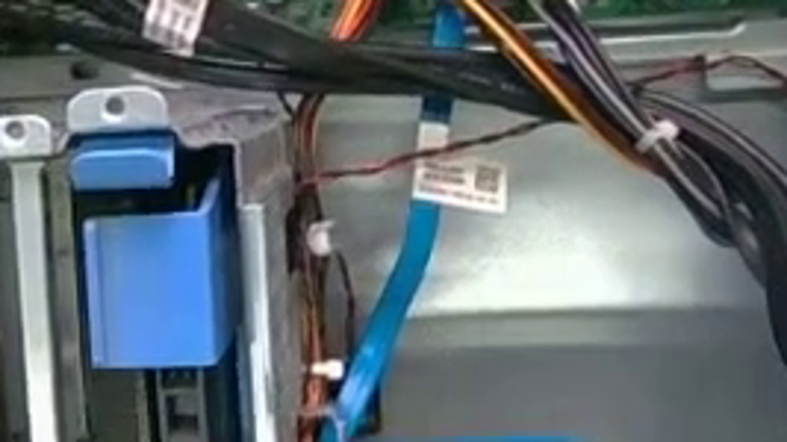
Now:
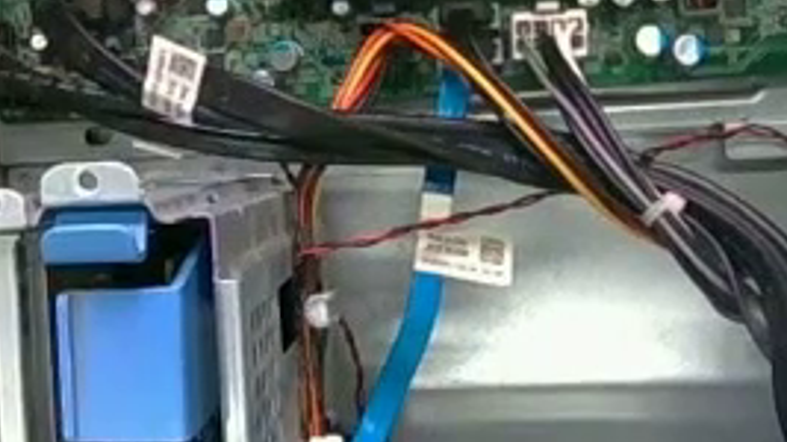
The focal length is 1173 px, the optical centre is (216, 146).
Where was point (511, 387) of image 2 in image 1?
[497, 313]
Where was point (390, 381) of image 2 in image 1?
[388, 308]
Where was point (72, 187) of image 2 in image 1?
[99, 112]
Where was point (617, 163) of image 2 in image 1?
[613, 92]
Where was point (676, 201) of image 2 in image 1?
[670, 129]
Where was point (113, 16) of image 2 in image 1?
out of view
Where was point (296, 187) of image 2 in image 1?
[295, 117]
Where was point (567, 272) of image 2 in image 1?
[552, 200]
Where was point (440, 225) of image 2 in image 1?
[438, 154]
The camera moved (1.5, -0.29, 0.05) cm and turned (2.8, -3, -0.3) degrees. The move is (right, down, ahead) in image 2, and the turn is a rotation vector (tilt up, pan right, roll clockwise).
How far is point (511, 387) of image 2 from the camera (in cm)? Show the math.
Match in image 1: (497, 313)
Lens distortion: small
With the camera's turn undone = (497, 313) rotated by (-2.8, 3, 0.3) degrees = (564, 376)
Disparity in x = 564 − 511 = 53 px
Pixels from centre = 564 − 216 = 348 px
Depth = (focal length × move right − pixels from centre × move ahead) ÷ disparity = (1173 × 1.5 − 348 × 0.05) ÷ 53 = (1759.5 − 17.4) ÷ 53 = 1742.1 ÷ 53 = 32.9 cm
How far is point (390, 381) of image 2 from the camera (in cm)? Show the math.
Match in image 1: (388, 308)
Lens distortion: small
With the camera's turn undone = (388, 308) rotated by (-2.8, 3, 0.3) degrees = (452, 370)
Disparity in x = 452 − 390 = 62 px
Pixels from centre = 452 − 216 = 236 px
Depth = (focal length × move right − pixels from centre × move ahead) ÷ disparity = (1173 × 1.5 − 236 × 0.05) ÷ 62 = (1759.5 − 11.8) ÷ 62 = 1747.7 ÷ 62 = 28.2 cm
